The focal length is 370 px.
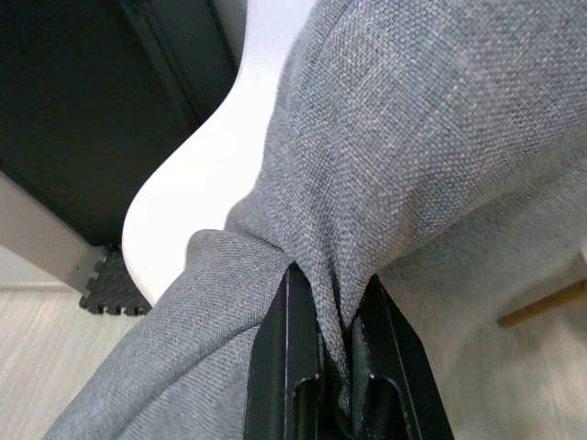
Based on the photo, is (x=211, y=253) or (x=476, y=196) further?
(x=211, y=253)

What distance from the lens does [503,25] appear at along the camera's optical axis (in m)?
0.068

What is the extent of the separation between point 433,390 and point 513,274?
8.6cm

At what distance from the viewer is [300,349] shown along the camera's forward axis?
0.230 feet

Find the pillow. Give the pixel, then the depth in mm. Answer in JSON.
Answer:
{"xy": [404, 165], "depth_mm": 71}

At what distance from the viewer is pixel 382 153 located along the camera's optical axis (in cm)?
7.2

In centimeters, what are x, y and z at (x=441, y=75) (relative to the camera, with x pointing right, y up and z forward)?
(2.8, 2.6, 6.9)

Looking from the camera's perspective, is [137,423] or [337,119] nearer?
[337,119]

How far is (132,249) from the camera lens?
0.565 m

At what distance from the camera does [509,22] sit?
0.068 m

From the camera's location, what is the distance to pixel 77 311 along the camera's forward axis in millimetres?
1011

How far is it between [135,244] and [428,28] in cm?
57.2

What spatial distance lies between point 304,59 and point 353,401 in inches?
2.87

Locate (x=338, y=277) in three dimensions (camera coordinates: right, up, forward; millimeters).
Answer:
(9, -13, 78)

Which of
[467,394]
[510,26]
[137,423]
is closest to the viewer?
[510,26]

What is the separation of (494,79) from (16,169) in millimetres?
998

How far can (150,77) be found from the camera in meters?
0.596

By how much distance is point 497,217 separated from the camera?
109mm
